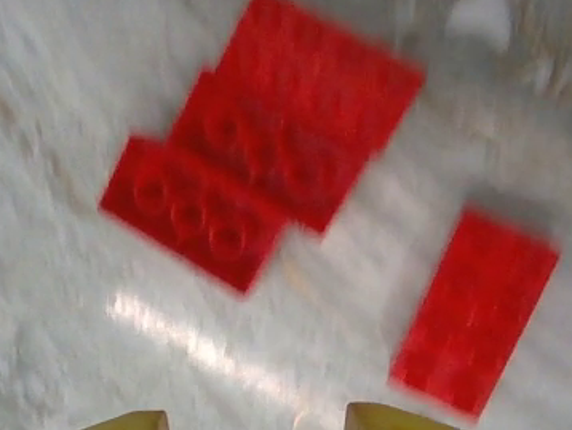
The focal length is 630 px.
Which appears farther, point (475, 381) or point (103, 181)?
point (103, 181)

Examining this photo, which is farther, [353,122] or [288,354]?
[288,354]

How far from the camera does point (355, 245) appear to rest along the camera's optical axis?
228 mm

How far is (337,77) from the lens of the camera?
0.668ft

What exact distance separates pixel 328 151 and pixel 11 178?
0.14 m

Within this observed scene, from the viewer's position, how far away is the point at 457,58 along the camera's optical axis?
213 mm

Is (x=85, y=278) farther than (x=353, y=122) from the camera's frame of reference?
Yes

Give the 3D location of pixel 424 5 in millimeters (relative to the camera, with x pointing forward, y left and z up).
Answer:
(213, -47, 71)

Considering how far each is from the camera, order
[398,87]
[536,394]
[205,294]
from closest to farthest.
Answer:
[398,87] → [536,394] → [205,294]

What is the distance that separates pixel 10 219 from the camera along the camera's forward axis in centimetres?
25.8

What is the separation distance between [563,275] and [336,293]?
7.7 centimetres

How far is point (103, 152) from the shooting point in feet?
0.80

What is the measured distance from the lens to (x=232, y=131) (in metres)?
0.21

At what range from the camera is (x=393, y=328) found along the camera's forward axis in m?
0.23

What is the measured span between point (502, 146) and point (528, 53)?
0.03 metres

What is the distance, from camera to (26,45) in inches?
9.71

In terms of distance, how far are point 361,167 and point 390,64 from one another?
34mm

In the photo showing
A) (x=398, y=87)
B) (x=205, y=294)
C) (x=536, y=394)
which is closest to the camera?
(x=398, y=87)

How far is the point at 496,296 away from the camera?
20.2 centimetres

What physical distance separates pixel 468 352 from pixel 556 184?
63 millimetres

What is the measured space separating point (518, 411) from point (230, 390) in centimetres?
10.5

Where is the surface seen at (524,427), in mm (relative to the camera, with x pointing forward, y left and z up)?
(223, -83, -74)

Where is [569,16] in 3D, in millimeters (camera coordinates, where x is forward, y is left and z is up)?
(204, -91, 64)
